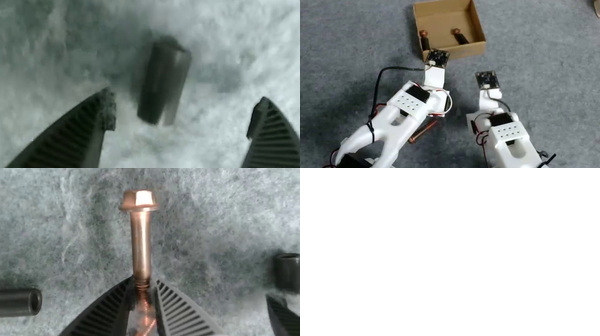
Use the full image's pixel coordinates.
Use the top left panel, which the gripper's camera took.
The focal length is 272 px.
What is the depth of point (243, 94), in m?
0.130
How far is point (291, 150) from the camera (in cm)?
9.2
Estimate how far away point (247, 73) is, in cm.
12.9
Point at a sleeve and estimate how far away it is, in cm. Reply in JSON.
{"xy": [163, 81], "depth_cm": 11.8}
